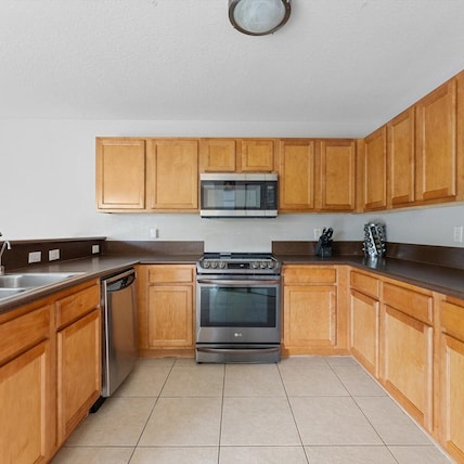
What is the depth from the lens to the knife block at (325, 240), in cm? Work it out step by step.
Edge pixels: (325, 227), (322, 258)
Actual span across the line of sight: about 31.7 cm
Apparent span = sqrt((325 - 322)^2 + (258 - 227)^2) = 31 px
Focal length: about 290 px
Depth = focal length * actual span / apparent span = 290 * 31.7 / 31 = 296.5 cm
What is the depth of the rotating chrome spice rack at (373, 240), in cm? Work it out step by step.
Edge pixels: (375, 222), (373, 259)
Actual span across the line of sight: about 37.3 cm
Apparent span = sqrt((375 - 373)^2 + (259 - 222)^2) = 37 px
Depth = focal length * actual span / apparent span = 290 * 37.3 / 37 = 292.4 cm
